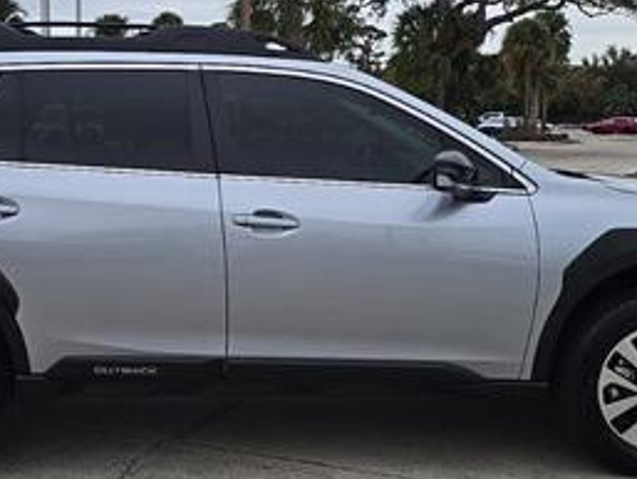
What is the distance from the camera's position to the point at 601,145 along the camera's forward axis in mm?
54424

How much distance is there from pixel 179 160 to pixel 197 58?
47cm

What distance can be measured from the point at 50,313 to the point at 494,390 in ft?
5.90

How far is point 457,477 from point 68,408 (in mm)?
2055

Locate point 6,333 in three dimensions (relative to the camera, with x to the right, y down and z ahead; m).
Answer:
(-1.22, 0.37, 4.54)

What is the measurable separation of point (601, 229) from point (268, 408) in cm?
194

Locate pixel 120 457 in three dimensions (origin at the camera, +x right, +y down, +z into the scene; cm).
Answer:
(-84, 93, 493)

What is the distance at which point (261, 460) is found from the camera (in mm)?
4939

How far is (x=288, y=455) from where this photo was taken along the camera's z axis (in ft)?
16.5

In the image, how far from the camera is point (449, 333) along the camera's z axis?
4.64 meters

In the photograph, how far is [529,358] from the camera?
185 inches

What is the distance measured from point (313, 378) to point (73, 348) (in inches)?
37.6

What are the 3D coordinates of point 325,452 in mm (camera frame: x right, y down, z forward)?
(30, 923, 5066)

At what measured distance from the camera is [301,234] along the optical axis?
453 cm

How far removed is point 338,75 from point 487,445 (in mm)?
1753

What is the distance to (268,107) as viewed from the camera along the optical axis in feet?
15.6

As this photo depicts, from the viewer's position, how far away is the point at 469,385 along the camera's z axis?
4.71 m

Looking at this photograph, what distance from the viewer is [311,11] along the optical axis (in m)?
44.7
